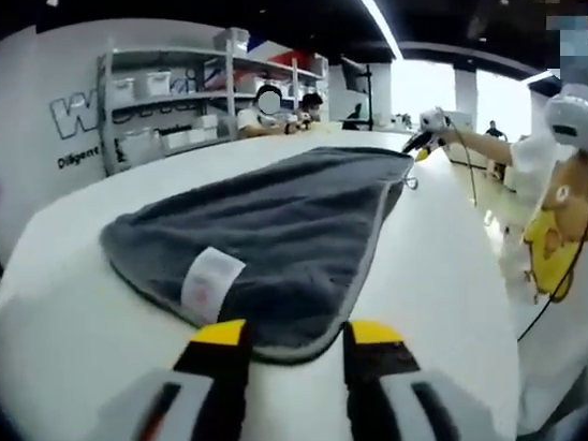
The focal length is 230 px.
Work out how far the spot at (252, 81) is from the camera's viewpoint.
Answer: 269.0 cm.
I'd like the distance from the camera to the spot at (382, 121).
Answer: 327.0 cm.
From where this photo was taken, how far away is the spot at (248, 239)?
Answer: 20.4 cm.
Find the distance between the spot at (414, 239) and the spot at (248, 239).
Answer: 16.3 cm.
In this picture, how far from the camera is the spot at (134, 350)?
Answer: 9.9 cm.
Compute the depth of the spot at (254, 203) in camera coordinates.
Answer: 28.5 cm.
Measure the straight-line distance from the spot at (134, 350) to the spot at (254, 203).
Answer: 22.0 cm.
Which of the spot at (146, 57) and the spot at (414, 239) is the camera farther from?
Answer: The spot at (146, 57).
